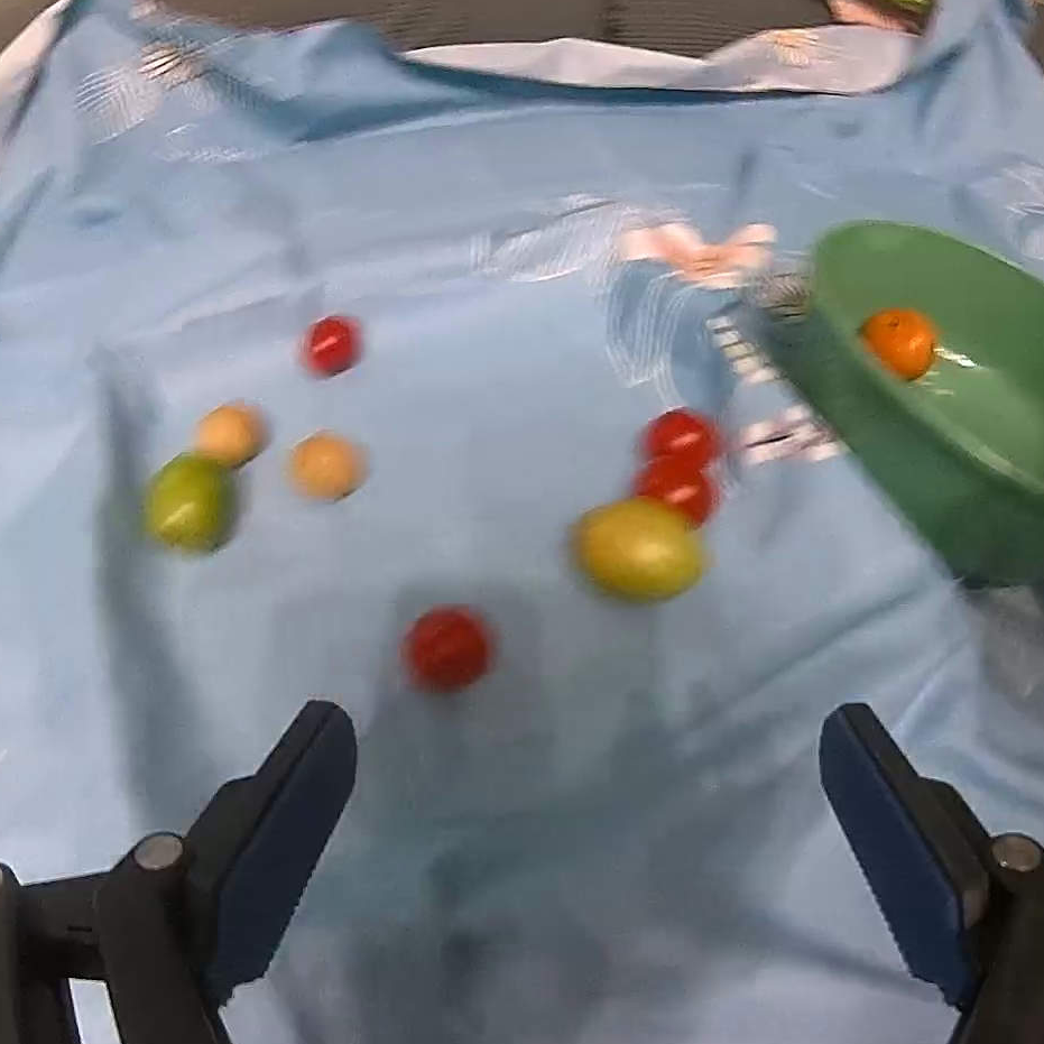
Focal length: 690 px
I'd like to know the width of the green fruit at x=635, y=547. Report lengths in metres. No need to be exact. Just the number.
0.04
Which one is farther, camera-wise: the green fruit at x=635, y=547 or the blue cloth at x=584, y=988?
green fruit
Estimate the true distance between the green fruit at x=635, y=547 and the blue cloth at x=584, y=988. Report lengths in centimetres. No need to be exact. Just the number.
14
